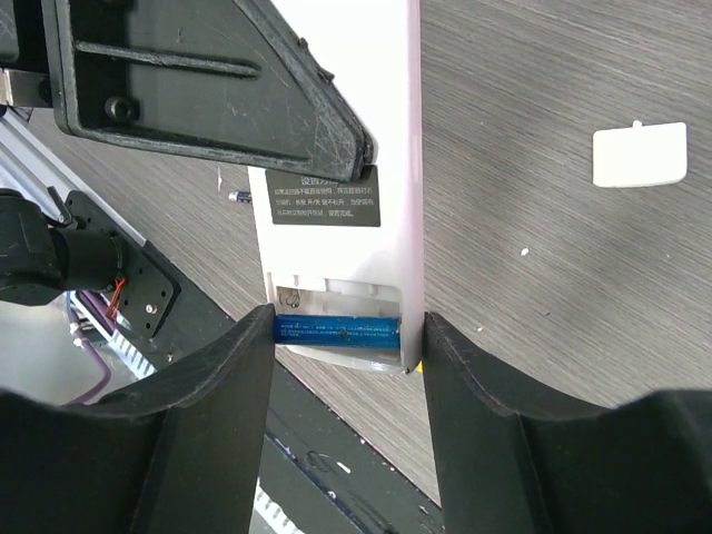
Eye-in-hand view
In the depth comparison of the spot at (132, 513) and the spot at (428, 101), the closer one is the spot at (132, 513).
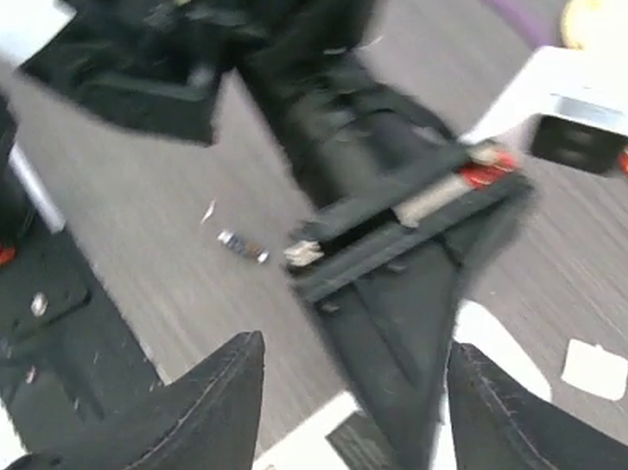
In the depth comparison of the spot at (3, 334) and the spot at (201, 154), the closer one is the spot at (3, 334).
